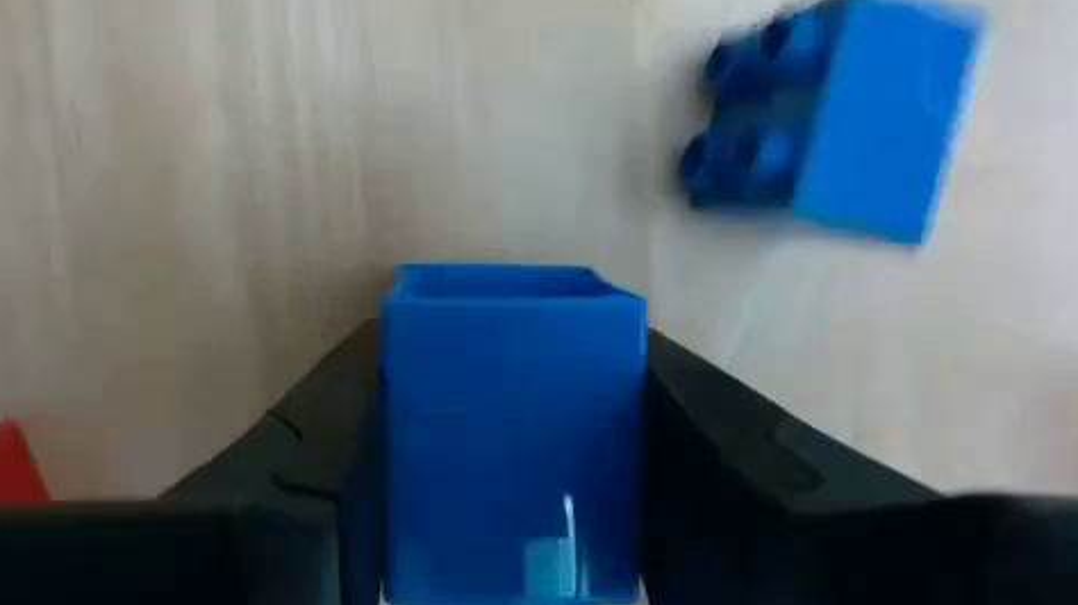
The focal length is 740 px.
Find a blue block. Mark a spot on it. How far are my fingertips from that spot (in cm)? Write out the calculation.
Where the fingertips would meet: pixel (505, 347), depth ≈ 10.9 cm
Blue block: pixel (835, 85), depth ≈ 9.5 cm
Ahead = object depth - fingertip depth = 9.5 - 10.9 = -1.4 cm
Right of the fingertips ≈ 4.1 cm
Down from the fingertips ≈ -3.6 cm
Total distance = √(ahead² + right² + down²) = √((-1.4)² + 4.1² + (-3.6)²) = 5.6 cm
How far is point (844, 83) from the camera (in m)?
0.095
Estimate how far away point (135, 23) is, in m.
0.115
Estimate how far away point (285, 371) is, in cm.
11.9
